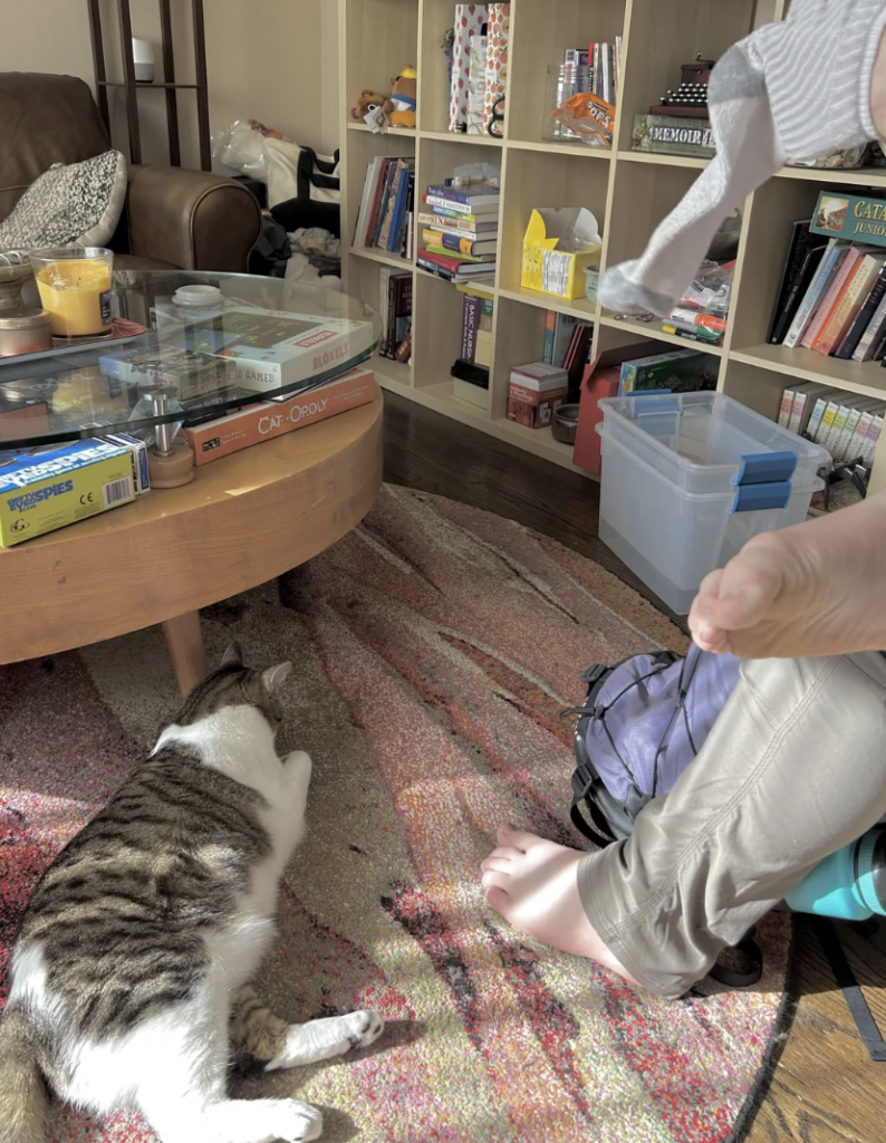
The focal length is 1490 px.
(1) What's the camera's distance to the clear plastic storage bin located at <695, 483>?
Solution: 253.1 cm
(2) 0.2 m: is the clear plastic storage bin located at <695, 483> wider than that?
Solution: Yep
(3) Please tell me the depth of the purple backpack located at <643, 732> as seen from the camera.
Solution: 197.3 cm
